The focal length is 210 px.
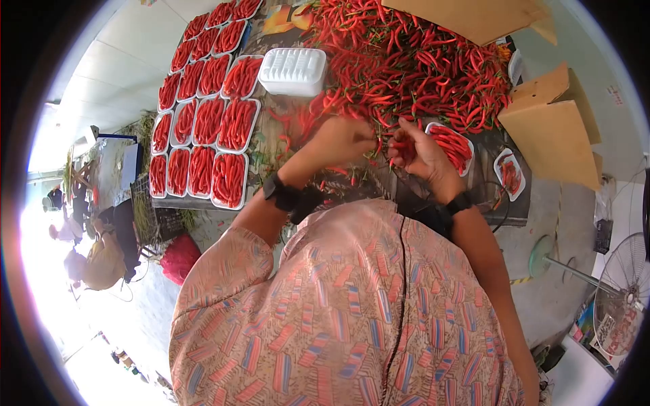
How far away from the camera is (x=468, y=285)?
168 millimetres

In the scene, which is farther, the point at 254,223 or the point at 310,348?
the point at 254,223

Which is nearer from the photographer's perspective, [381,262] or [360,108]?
[381,262]

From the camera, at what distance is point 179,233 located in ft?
3.720

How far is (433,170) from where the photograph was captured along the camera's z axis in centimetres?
30.5

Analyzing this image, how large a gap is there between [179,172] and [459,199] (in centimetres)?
62.0

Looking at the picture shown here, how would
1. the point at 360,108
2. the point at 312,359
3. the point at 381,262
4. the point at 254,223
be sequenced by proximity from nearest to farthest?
the point at 312,359
the point at 381,262
the point at 254,223
the point at 360,108

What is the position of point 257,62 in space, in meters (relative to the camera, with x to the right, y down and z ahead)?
(-0.205, -0.364, 0.364)

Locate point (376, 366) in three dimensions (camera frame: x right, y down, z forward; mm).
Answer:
(22, 102, 112)

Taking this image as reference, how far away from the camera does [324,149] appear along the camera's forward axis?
287 mm

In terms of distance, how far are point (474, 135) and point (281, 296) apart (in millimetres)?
538

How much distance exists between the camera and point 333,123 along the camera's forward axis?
0.944 feet

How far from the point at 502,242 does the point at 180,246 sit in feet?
7.680

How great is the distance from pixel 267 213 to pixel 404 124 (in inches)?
10.14

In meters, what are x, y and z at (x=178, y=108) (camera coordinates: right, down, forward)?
(-0.464, -0.300, 0.386)

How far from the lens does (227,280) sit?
0.204m

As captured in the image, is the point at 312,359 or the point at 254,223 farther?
the point at 254,223

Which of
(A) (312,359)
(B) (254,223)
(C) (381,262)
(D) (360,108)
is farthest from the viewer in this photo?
(D) (360,108)

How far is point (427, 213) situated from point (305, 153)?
0.202 meters

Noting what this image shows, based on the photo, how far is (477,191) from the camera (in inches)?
17.89

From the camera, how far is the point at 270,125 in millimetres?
421

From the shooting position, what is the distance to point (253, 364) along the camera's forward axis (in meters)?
0.106

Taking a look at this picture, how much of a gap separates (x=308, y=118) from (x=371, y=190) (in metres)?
0.210
